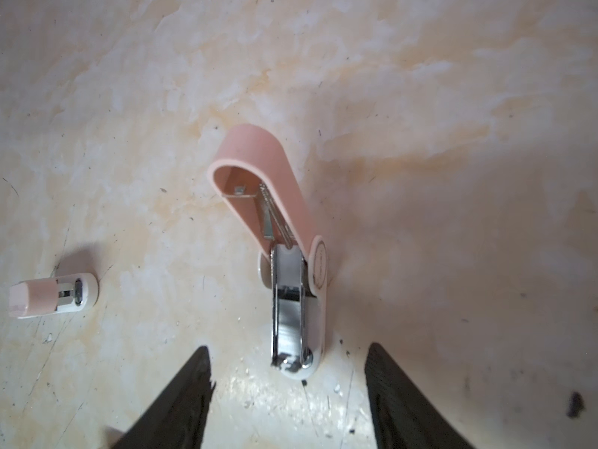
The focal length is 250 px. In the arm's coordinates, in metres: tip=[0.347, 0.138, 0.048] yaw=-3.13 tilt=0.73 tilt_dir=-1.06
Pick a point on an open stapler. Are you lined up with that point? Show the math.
Open stapler: pixel (292, 311)
Spot straight below the gripper: (303, 344)
Error right in the picture ≈ -0.004 m
Error up in the picture ≈ 0.014 m
Picture right, in the arm's axes = (cos(yaw), sin(yaw)) = (cos(-3.13), sin(-3.13)) = (-1.000, -0.012)
Picture up, in the arm's axes = (-sin(yaw), cos(yaw)) = (0.012, -1.000)
Move = error right × picture right + error up × picture up = -0.004 × (-1.000, -0.012) + 0.014 × (0.012, -1.000) = (0.004, -0.014) m
Goal = tip + move = (0.347, 0.138) + (0.004, -0.014) = (0.351, 0.124) m
Distance to move = √(0.004² + (-0.014)²) = 0.015 m
Lined up (within 0.02 m)? 0.015 < 0.02, so yes
